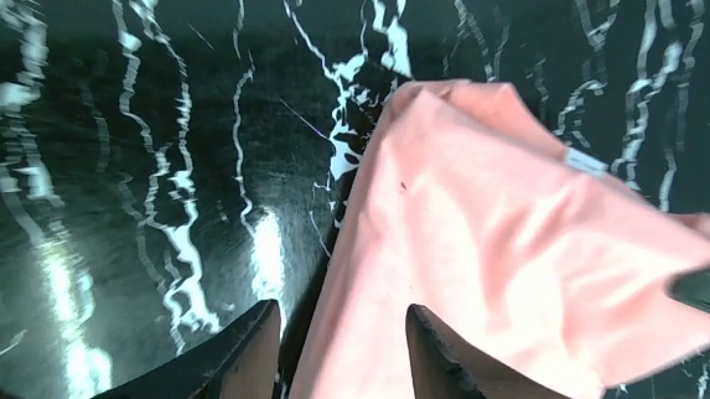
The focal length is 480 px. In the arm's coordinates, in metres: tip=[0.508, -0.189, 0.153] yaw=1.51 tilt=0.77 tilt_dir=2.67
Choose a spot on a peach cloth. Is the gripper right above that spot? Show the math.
Peach cloth: at (535, 254)
Where the gripper would land: (260, 246)
Error right in the image ~ 0.142 m
Error up in the image ~ -0.002 m
Image right, in the arm's axes = (cos(yaw), sin(yaw)) = (cos(1.51), sin(1.51)) = (0.061, 0.998)
Image up, in the arm's axes = (-sin(yaw), cos(yaw)) = (-0.998, 0.061)
Move = error right * image right + error up * image up = 0.142 * (0.061, 0.998) + (-0.002) * (-0.998, 0.061) = (0.011, 0.142) m
Target = tip + move = (0.508, -0.189) + (0.011, 0.142) = (0.519, -0.047) m
Length of the move = sqrt(0.011**2 + 0.142**2) = 0.142 m
Lined up (within 0.02 m)? 0.142 >= 0.02, so no
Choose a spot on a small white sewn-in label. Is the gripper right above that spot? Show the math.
Small white sewn-in label: at (576, 159)
Where the gripper would land: (260, 246)
Error right in the image ~ 0.172 m
Error up in the image ~ 0.051 m
Image right, in the arm's axes = (cos(yaw), sin(yaw)) = (cos(1.51), sin(1.51)) = (0.061, 0.998)
Image up, in the arm's axes = (-sin(yaw), cos(yaw)) = (-0.998, 0.061)
Move = error right * image right + error up * image up = 0.172 * (0.061, 0.998) + 0.051 * (-0.998, 0.061) = (-0.040, 0.175) m
Target = tip + move = (0.508, -0.189) + (-0.040, 0.175) = (0.468, -0.014) m
Length of the move = sqrt((-0.040)**2 + 0.175**2) = 0.180 m
Lined up (within 0.02 m)? 0.180 >= 0.02, so no
